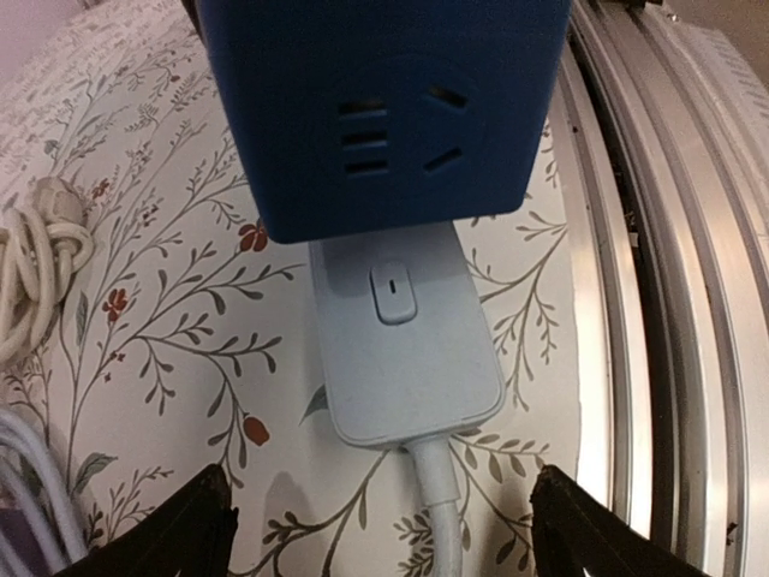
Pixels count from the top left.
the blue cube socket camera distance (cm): 6.4
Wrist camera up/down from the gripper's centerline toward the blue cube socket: up
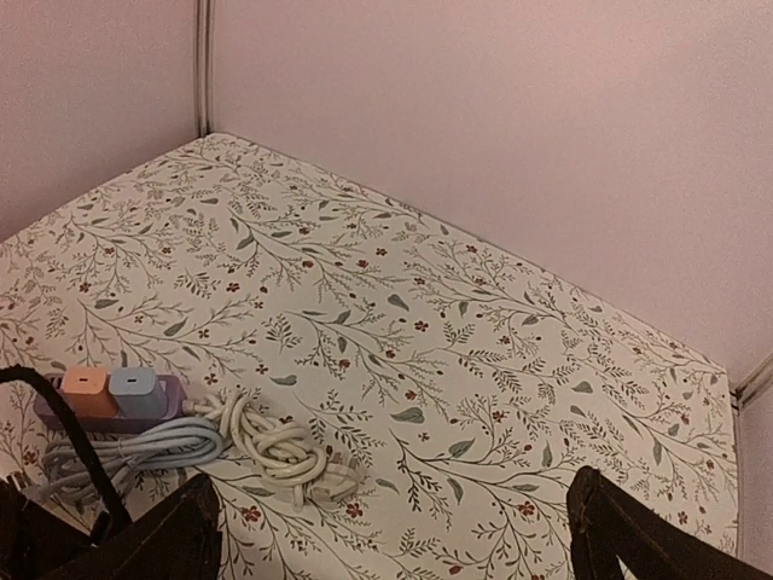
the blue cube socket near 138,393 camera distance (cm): 28.3
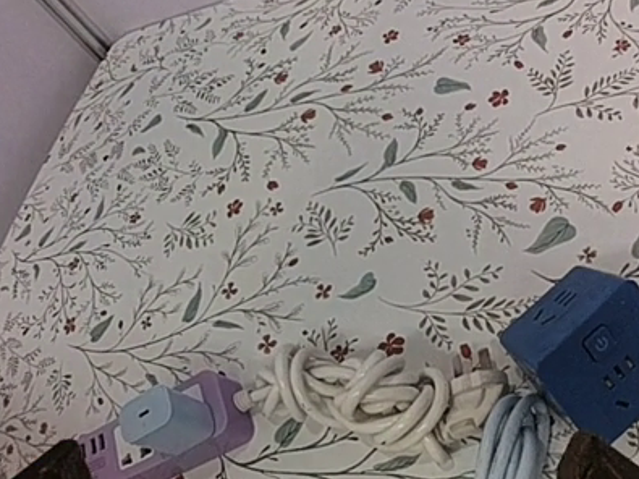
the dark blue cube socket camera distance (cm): 20.5
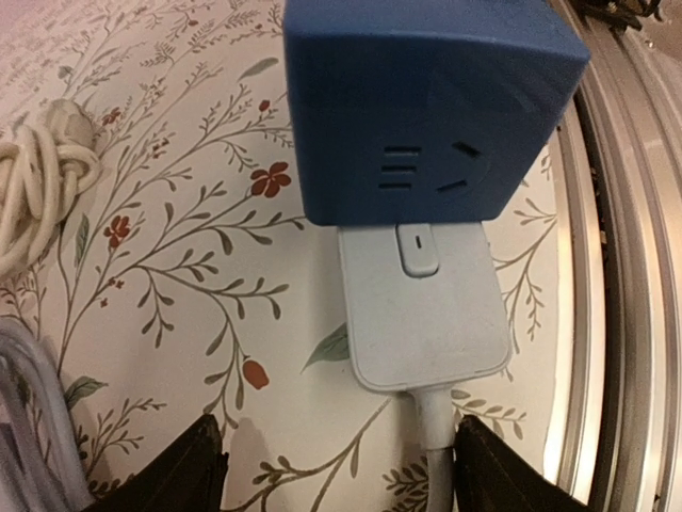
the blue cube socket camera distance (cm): 6.3
